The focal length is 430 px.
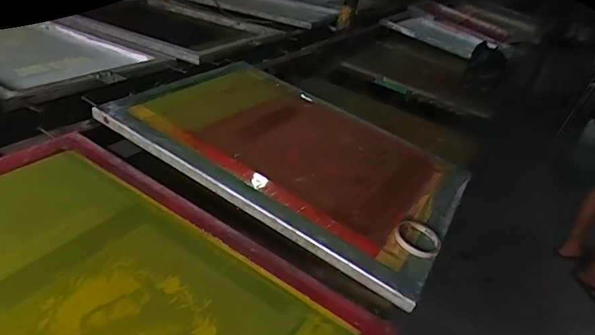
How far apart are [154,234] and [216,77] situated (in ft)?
2.078

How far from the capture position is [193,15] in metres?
2.076

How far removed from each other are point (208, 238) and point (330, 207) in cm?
28.9

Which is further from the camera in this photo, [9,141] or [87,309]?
[9,141]

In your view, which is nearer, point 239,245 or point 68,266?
point 68,266

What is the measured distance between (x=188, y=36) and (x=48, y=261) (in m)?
1.686

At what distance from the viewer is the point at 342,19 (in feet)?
8.054

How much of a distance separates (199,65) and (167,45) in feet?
0.672

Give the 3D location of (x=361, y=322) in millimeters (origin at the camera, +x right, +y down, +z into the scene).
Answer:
(95, 230, 644)

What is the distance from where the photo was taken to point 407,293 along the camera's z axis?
715 mm

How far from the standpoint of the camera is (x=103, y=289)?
57.8 centimetres

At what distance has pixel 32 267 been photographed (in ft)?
1.868

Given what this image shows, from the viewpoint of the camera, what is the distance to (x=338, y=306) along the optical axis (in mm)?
655

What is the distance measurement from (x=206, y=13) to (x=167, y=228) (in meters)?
1.648

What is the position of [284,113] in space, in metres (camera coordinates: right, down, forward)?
(-0.034, -0.142, 1.143)

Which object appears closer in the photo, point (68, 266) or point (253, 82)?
point (68, 266)

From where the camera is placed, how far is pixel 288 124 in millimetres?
1062

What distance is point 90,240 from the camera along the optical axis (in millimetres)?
626

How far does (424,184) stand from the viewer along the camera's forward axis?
3.470 feet

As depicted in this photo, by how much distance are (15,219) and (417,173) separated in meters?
0.831

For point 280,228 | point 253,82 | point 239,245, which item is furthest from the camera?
point 253,82

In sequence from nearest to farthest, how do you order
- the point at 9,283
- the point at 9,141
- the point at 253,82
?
the point at 9,283 < the point at 9,141 < the point at 253,82

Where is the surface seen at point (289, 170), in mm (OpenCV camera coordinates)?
(-16, 6, 922)
